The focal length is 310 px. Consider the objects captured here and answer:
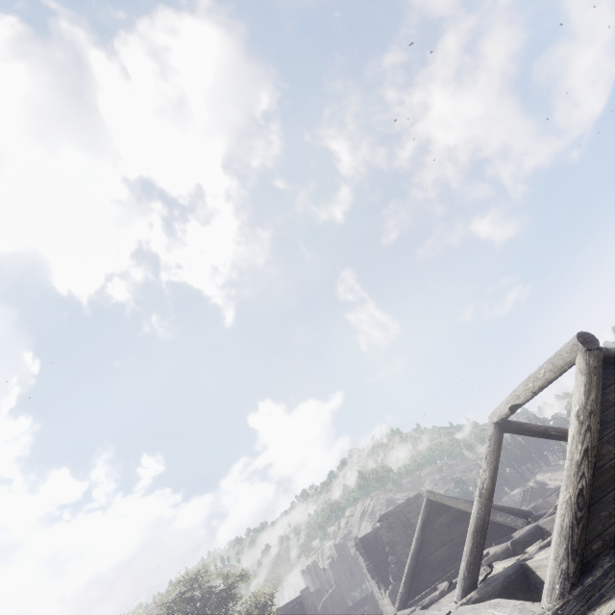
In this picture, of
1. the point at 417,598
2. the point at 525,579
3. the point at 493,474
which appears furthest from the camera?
the point at 417,598

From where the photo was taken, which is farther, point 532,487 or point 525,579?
point 532,487

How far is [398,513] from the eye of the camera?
2417cm

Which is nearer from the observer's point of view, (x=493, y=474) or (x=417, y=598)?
(x=493, y=474)

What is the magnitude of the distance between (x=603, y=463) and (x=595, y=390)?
1380 millimetres

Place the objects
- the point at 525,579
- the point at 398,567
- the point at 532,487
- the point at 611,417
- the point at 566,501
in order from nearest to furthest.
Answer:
the point at 566,501, the point at 611,417, the point at 525,579, the point at 398,567, the point at 532,487

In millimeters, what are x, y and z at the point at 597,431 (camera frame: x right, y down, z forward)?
(5267, 2262, 5590)

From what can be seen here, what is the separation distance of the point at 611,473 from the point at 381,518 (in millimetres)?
23158

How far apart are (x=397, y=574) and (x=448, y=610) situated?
59.1 feet

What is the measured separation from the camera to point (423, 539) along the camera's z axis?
1577cm

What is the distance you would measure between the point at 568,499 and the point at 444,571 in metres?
14.1

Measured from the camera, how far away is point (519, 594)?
832 cm

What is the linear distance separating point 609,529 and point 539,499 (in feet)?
329

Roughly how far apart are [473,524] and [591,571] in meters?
4.79

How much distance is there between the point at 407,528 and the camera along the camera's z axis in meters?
23.4

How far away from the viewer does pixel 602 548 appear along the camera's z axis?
4602 millimetres

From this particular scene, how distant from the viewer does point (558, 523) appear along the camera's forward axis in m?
4.85

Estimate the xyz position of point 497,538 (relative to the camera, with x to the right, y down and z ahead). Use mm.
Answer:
(9697, 11808, 15711)

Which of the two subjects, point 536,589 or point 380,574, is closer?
point 536,589

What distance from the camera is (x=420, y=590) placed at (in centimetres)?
1448

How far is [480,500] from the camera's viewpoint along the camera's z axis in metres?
8.91

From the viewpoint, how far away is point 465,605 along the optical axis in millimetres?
6926

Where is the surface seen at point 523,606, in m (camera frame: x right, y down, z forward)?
(3.32, 4.60, 4.73)
